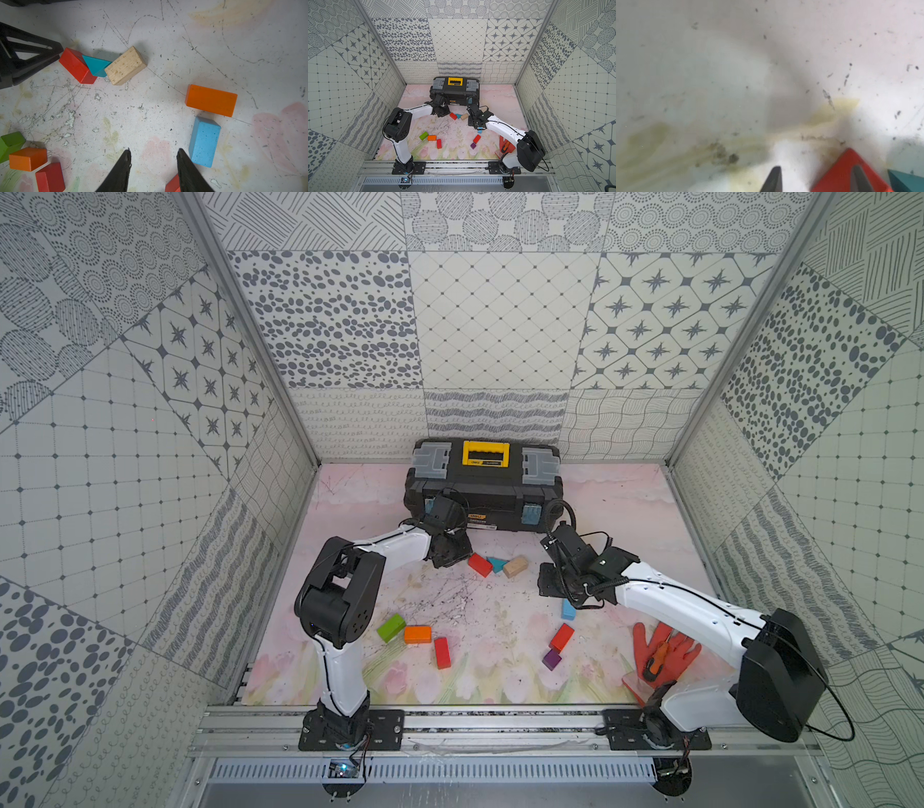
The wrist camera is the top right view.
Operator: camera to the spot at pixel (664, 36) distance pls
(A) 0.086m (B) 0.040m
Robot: (A) 0.086m
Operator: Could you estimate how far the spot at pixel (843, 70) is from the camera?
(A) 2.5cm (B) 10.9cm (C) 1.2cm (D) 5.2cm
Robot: (B) 10.9cm
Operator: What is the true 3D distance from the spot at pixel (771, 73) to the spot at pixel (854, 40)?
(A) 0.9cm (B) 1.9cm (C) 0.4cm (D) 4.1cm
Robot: (D) 4.1cm
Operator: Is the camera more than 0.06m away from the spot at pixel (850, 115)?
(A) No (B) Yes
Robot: (B) Yes
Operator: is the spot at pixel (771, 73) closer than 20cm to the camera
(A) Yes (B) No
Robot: (A) Yes
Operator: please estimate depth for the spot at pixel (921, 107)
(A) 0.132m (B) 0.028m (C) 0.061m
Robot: (A) 0.132m
